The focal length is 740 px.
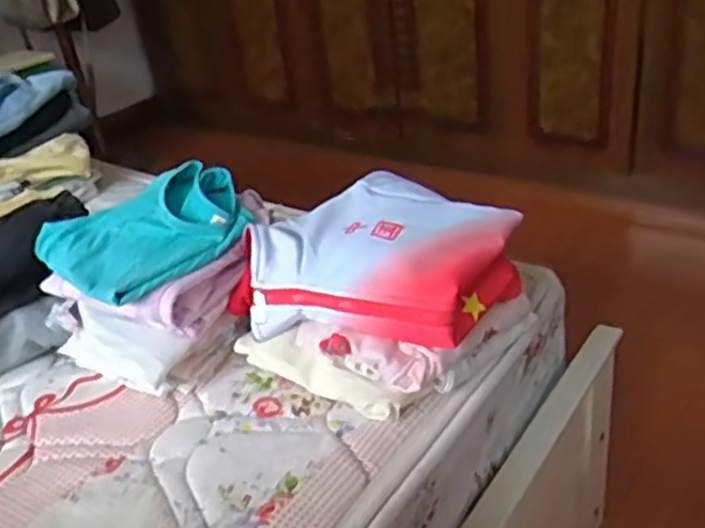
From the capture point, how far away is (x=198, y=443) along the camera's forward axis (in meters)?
0.716

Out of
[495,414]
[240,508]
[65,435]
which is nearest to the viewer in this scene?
[240,508]

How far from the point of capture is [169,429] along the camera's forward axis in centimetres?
74.0

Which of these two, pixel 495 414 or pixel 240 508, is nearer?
pixel 240 508

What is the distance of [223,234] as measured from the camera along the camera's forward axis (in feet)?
2.613

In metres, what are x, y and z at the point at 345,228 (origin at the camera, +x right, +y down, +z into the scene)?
(-0.008, -0.039, 0.801)

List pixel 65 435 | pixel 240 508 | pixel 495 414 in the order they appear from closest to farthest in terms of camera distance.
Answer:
pixel 240 508 < pixel 65 435 < pixel 495 414

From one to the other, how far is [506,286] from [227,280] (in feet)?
1.000

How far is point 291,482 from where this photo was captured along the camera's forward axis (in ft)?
2.150

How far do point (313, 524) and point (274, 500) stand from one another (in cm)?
4.2

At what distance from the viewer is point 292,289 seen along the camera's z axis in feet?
2.483

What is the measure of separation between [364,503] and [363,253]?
25.3cm

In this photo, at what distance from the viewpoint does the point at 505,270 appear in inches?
32.09

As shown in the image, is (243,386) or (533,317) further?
(533,317)

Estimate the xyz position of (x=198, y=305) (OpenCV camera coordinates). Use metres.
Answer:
(-0.157, 0.042, 0.766)

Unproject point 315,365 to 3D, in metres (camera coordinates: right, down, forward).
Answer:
(-0.038, 0.104, 0.764)

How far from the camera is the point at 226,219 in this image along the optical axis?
79.6 cm

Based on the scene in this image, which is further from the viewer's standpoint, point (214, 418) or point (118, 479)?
point (214, 418)

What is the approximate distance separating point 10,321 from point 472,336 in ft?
1.634

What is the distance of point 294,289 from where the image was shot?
0.756 metres

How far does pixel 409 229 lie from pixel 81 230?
360 millimetres

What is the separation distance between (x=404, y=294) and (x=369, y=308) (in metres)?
0.037

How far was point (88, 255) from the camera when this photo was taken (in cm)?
79.0
